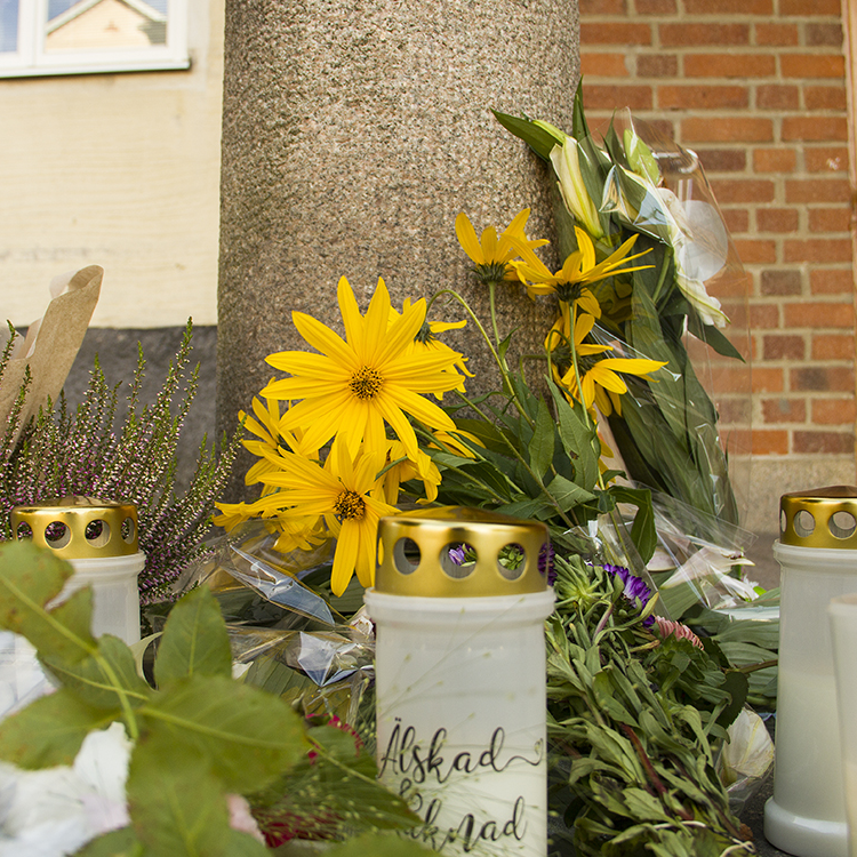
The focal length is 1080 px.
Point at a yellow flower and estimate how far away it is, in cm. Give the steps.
Position in the image: (362, 376)
Endpoints: (263, 390), (455, 362)
Span in pixels = √((455 − 263)² + (390 − 362)²) = 194 px
True span ≈ 10.2 cm
Distance = focal length × true span / span in pixels = 1080 × 10.2 / 194 = 56.8 cm
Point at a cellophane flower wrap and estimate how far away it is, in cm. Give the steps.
Position in the image: (655, 299)
Endpoints: (577, 94), (721, 537)
Span in pixels = √((721 − 577)² + (537 − 94)²) = 466 px
True span ≈ 34.8 cm
Distance = focal length × true span / span in pixels = 1080 × 34.8 / 466 = 80.7 cm
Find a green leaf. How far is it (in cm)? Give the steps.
Position in the image: (222, 729)
Endpoints: (139, 712), (304, 749)
Span in pixels = √((304 − 139)² + (749 − 712)²) = 169 px
True span ≈ 5.1 cm
Distance = focal length × true span / span in pixels = 1080 × 5.1 / 169 = 32.6 cm
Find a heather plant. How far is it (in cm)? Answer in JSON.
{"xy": [56, 469], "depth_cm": 72.9}
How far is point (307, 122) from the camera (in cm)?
83.3
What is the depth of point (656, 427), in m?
0.794
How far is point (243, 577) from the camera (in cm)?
65.4
